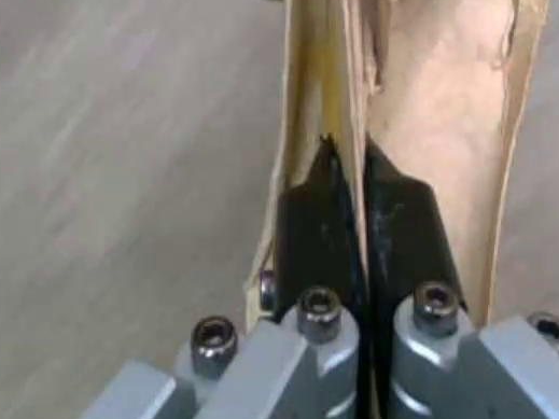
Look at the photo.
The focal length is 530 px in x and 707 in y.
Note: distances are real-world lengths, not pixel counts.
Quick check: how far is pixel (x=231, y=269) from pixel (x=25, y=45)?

12.8 centimetres

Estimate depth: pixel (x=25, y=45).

24.4 centimetres

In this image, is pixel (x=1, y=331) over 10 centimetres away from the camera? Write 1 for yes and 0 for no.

1

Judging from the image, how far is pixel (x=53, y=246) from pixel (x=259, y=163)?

8.7 centimetres

